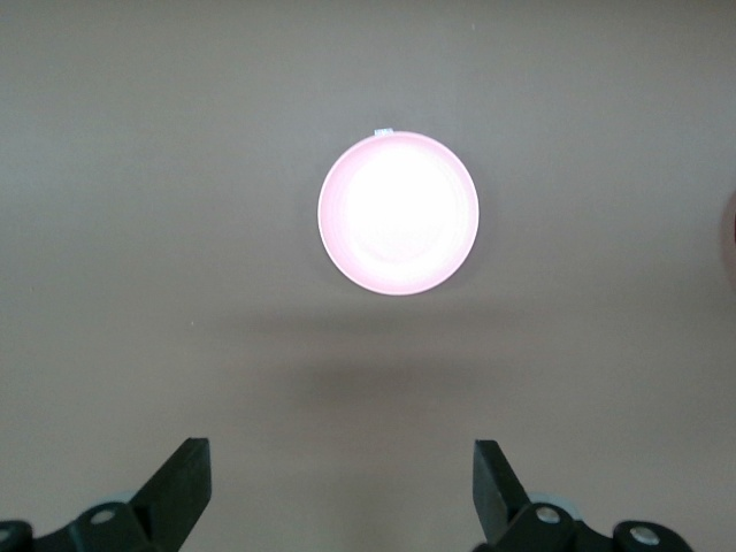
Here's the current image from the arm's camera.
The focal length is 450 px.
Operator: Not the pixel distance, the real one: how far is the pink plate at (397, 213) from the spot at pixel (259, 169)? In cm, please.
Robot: Close to 18.5 centimetres.
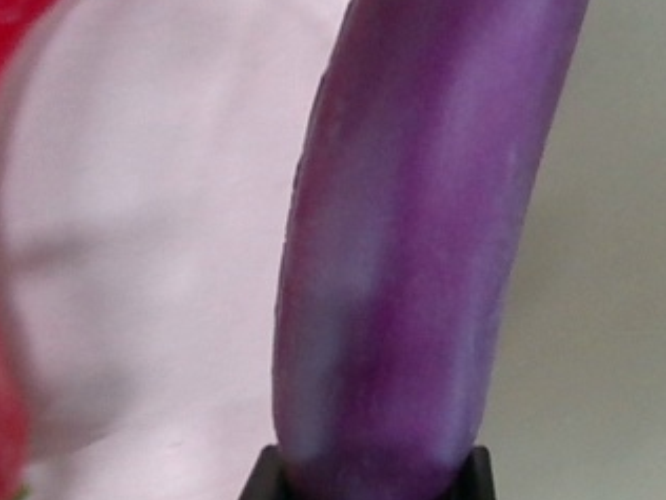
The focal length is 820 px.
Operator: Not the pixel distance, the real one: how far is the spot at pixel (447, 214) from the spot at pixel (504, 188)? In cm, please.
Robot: Close to 1.1 centimetres.
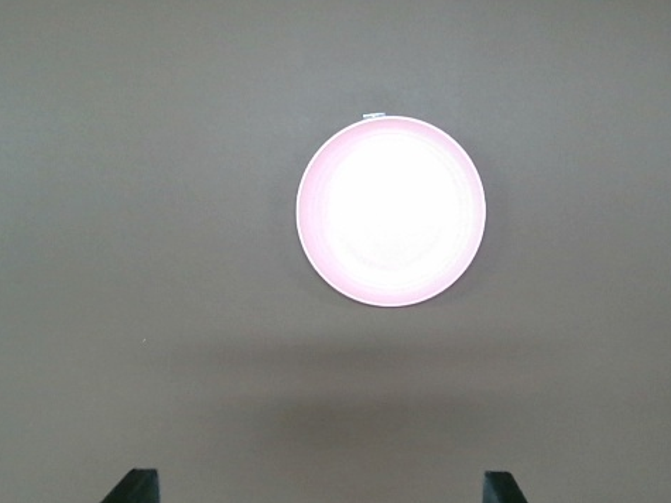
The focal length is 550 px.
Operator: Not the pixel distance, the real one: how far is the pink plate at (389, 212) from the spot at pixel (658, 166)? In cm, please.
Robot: Close to 29.4 centimetres.
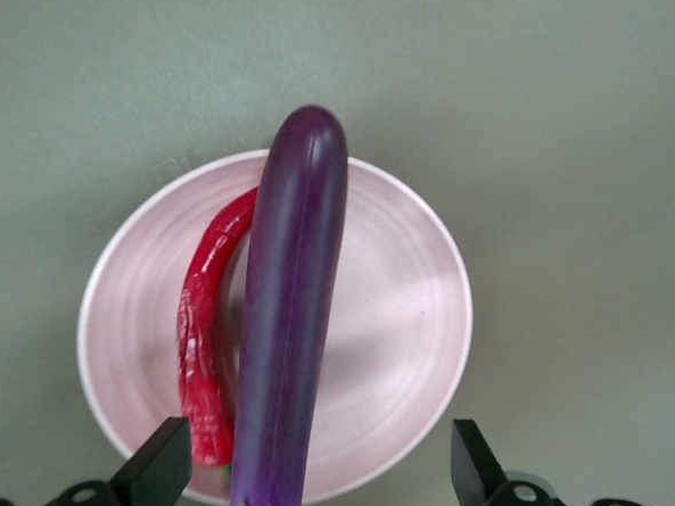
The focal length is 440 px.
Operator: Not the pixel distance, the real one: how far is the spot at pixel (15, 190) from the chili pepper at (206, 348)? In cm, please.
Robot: Close to 11.4 centimetres.
